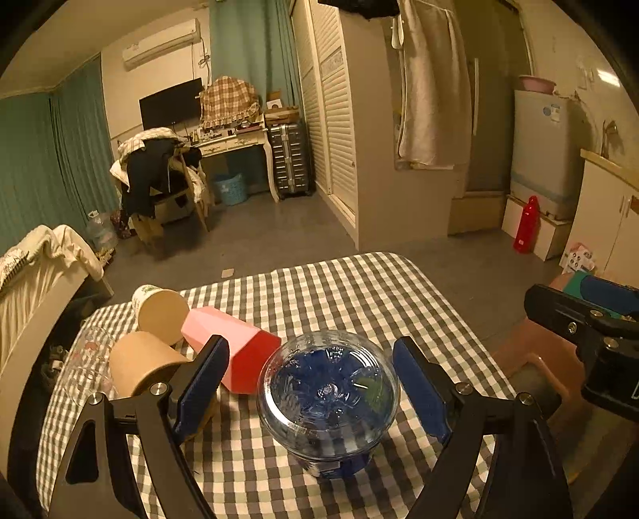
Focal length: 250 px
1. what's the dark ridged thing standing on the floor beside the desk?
a suitcase
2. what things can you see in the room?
checkered table, paper cups, clear round container, monitor, suitcase, curtains, air conditioner, bed
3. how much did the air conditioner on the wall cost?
can't tell from the photo
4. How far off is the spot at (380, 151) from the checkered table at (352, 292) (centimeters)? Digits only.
99.2
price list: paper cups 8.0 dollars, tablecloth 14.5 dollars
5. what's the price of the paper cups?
8.0 dollars
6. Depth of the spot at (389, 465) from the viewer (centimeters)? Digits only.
14.1
